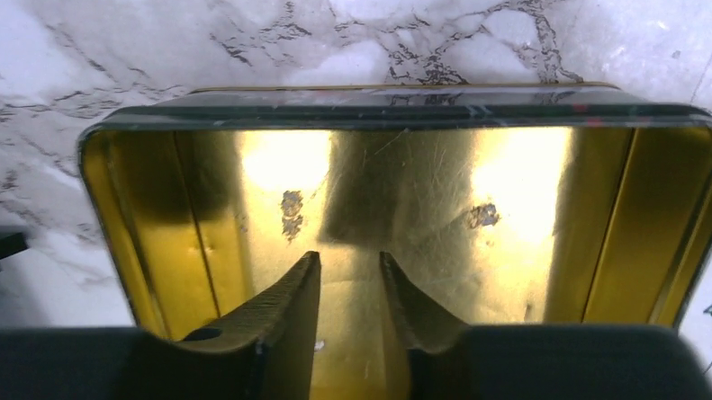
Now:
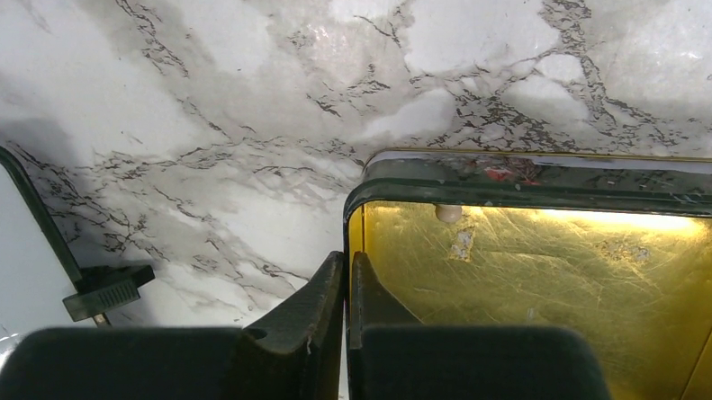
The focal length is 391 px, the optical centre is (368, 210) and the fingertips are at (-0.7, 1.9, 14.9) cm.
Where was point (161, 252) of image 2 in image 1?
[38, 217]
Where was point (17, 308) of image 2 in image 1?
out of view
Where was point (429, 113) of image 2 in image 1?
[357, 70]
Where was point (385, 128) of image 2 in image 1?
[305, 84]
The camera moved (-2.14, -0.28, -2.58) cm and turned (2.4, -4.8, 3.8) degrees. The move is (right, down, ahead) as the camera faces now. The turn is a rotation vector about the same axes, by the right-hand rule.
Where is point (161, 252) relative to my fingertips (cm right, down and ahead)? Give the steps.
Match in image 1: (38, 217)
Lens distortion: small
Corrected for the turn = (38, 217) rotated by (-2.4, 4.8, -3.8) degrees = (91, 252)
Parallax in x = 91 - 161 = -70 px
Pixels from centre = 91 - 368 = -277 px
Depth = (focal length * move right - pixels from centre * move ahead) / parallax = (391 * (-2.14) - (-277) * (-2.58)) / (-70) = (-836.74 - 714.66) / (-70) = -1551.4 / (-70) = 22.2 cm
Right of the camera = (x - centre x) * depth / focal length = (161 - 368) * 22.2 / 391 = -11.8 cm
Down from the camera = (y - centre y) * depth / focal length = (252 - 210) * 22.2 / 391 = 2.4 cm
From the fingertips = (right, down, depth) - fingertips = (-11.8, 2.4, 22.2) - (-0.7, 1.9, 14.9) = (-11.1, 0.5, 7.3) cm
Between the fingers? no
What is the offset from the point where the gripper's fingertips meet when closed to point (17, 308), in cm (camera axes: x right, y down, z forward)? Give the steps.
Match in image 1: out of view, so can't triangulate
Estimated depth ≈ 18.0 cm
Right of the camera ≈ -16.4 cm
Down from the camera ≈ 4.6 cm
From the fingertips = (right, down, depth) - fingertips = (-16.4, 4.6, 18.0) - (-0.7, 1.9, 14.9) = (-15.7, 2.7, 3.1) cm
Between the fingers? no
